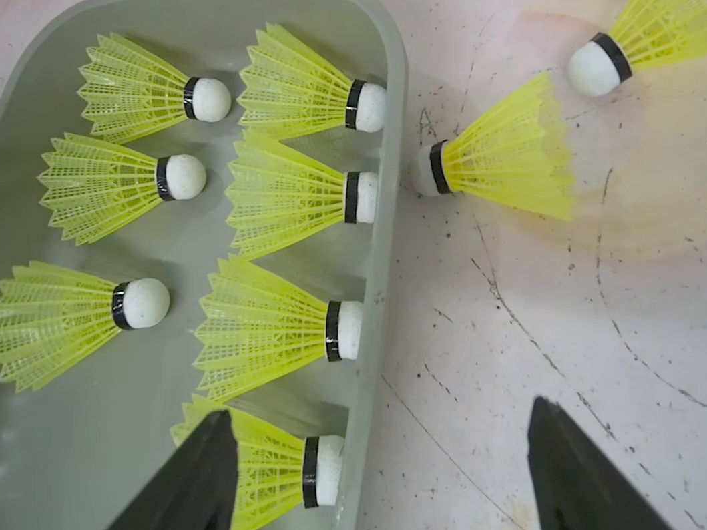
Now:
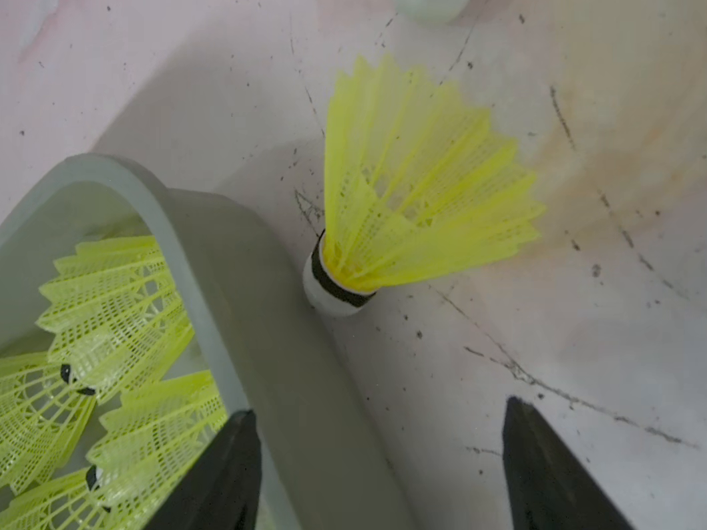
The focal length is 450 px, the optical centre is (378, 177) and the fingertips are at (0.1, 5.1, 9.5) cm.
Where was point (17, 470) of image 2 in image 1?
[107, 119]
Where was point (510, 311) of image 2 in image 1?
[512, 257]
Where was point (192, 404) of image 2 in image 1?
[314, 181]
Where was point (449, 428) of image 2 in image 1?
[431, 293]
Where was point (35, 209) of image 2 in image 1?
out of view
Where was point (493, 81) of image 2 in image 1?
[584, 142]
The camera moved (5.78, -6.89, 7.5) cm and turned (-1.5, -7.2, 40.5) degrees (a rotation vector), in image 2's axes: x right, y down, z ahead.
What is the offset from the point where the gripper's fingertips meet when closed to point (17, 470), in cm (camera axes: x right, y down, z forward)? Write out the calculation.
Match in image 1: (107, 119)
Lens distortion: small, but non-square pixels can throw off triangulation
Depth ≈ 21.5 cm
Right of the camera ≈ -17.3 cm
Down from the camera ≈ 13.2 cm
From the fingertips = (right, down, depth) - fingertips = (-17.3, 13.2, 21.5) - (0.1, 5.1, 9.5) = (-17.4, 8.1, 12.0) cm
If I closed now, would that point be between the fingertips? no
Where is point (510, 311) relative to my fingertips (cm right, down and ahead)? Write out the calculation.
Match in image 1: (512, 257)
Lens distortion: small
Corrected for the turn = (512, 257) rotated by (1.5, 7.2, -40.5) degrees = (589, 119)
Disparity in y = 119 - 311 = -192 px
Pixels from centre = 119 - 177 = -58 px
Depth = (focal length * move down - pixels from centre * move ahead) / disparity = (450 * (-6.89) - (-58) * 7.5) / (-192) = (-3100.5 - (-435)) / (-192) = -2665.5 / (-192) = 13.9 cm
Right of the camera ≈ 4.1 cm
Down from the camera ≈ 3.9 cm
From the fingertips = (right, down, depth) - fingertips = (4.1, 3.9, 13.9) - (0.1, 5.1, 9.5) = (4.0, -1.2, 4.4) cm
If I closed now, would that point be between the fingertips? no
